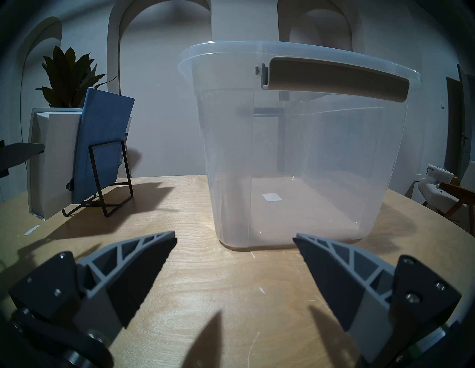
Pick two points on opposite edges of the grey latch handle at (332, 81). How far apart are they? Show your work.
Actual size: about 2.4 cm
Opposite edges: (331, 93), (334, 61)
Apparent size = sqrt((334 - 331)^2 + (93 - 61)^2) = 32 px
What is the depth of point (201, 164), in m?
1.605
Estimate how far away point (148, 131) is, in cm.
148.9
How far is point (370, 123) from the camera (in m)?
0.171
